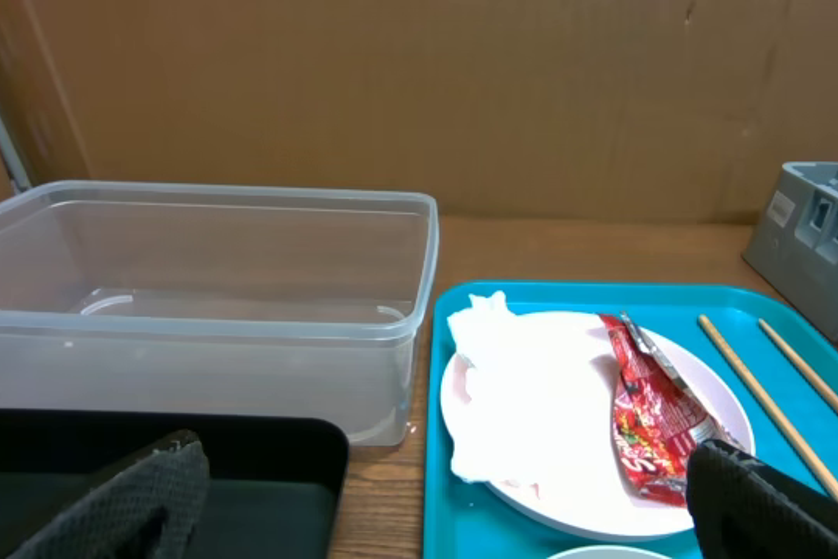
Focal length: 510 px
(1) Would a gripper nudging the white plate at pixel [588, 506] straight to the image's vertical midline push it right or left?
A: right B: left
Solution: B: left
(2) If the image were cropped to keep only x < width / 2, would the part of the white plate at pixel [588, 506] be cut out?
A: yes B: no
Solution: A: yes
